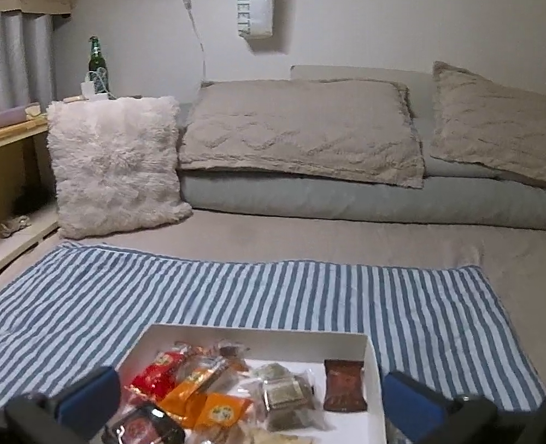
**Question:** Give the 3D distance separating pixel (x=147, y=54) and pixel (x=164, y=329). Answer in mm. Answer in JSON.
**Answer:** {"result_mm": 1206}

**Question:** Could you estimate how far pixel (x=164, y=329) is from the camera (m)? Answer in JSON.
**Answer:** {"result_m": 0.590}

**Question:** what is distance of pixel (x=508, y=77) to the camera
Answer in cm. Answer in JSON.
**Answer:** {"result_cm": 127.9}

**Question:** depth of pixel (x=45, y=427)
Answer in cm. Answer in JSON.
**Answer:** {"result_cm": 6.6}

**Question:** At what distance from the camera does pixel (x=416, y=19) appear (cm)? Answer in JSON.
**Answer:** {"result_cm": 127.0}

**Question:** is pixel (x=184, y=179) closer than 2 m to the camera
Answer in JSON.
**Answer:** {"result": true}

